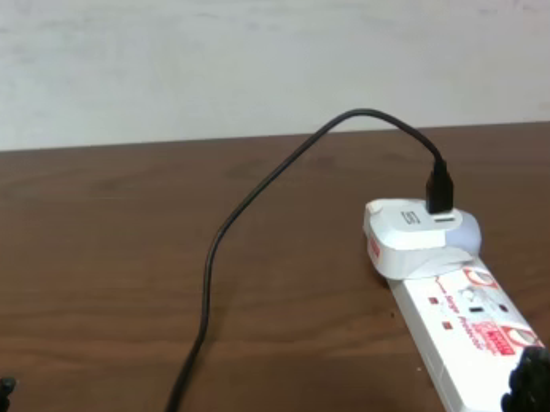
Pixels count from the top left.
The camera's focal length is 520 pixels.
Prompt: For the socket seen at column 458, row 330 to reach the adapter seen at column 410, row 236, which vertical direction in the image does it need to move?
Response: up

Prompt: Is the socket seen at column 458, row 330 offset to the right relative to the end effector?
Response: yes

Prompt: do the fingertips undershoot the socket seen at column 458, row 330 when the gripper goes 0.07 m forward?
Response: yes

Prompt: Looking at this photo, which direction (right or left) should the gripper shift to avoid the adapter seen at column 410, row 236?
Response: left

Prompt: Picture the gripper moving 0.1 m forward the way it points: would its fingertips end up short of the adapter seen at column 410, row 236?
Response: yes

